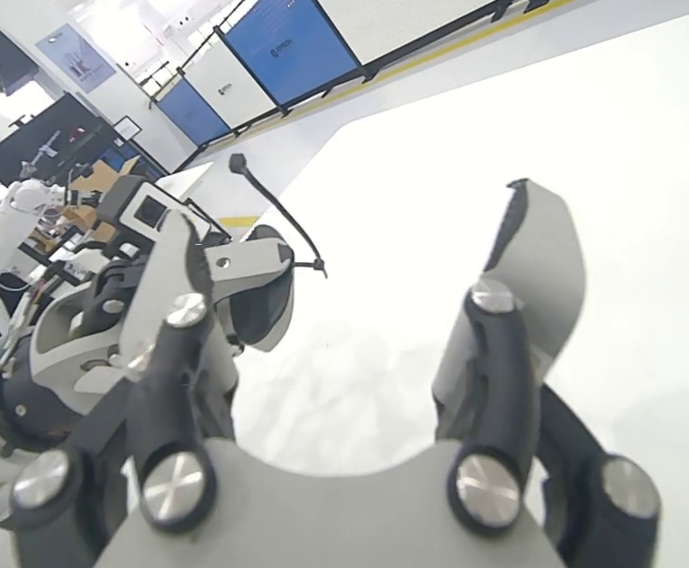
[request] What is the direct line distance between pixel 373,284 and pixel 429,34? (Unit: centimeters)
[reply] Approx. 260.9 cm
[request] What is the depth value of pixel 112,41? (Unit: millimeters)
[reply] Approx. 5558 mm
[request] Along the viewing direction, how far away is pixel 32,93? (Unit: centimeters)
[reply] Approx. 447.8 cm
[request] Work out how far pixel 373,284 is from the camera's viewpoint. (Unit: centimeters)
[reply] Approx. 36.7 cm
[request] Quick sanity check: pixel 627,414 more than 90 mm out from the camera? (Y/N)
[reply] Y
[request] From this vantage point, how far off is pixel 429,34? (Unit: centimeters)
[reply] Approx. 235.0 cm
